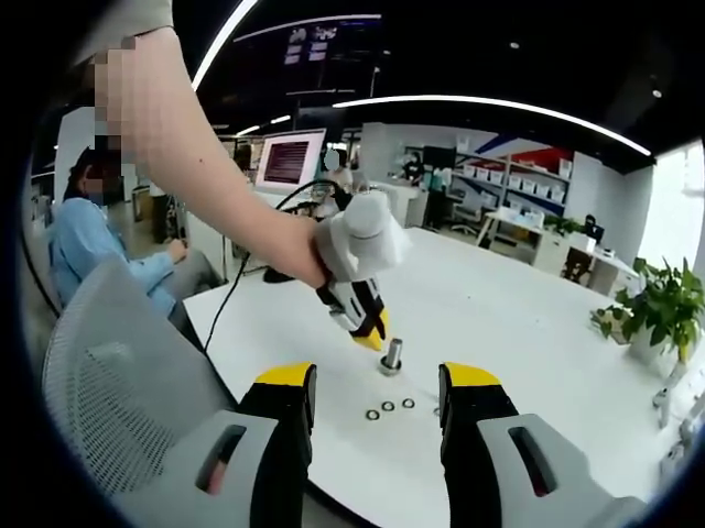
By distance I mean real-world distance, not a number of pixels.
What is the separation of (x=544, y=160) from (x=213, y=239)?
5.93 m

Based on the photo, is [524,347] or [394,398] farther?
[524,347]

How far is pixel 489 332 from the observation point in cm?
47.7

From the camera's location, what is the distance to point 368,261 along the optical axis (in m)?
0.20

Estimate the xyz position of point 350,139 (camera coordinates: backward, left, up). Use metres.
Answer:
(-6.134, 0.604, 3.622)

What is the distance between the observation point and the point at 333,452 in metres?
0.21

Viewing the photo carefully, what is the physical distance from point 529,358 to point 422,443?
0.32 m

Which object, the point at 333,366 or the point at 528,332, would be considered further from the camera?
the point at 528,332

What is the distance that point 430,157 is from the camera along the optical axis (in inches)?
155.62

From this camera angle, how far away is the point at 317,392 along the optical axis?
301 mm

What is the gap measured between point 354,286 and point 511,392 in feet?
1.12

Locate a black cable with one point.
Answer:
(232, 288)

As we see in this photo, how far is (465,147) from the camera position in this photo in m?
4.76

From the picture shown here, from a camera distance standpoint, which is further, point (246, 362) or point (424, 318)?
point (424, 318)

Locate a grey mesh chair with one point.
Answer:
[110, 364]

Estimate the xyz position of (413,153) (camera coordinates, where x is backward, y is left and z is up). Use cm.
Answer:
(-543.3, -107.7, 279.3)

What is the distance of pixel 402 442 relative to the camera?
9.27 inches

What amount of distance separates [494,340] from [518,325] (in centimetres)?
12.7

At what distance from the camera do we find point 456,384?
80 millimetres

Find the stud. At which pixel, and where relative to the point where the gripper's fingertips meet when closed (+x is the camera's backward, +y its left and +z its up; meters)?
[391,354], offset (-0.213, -0.020, -0.088)
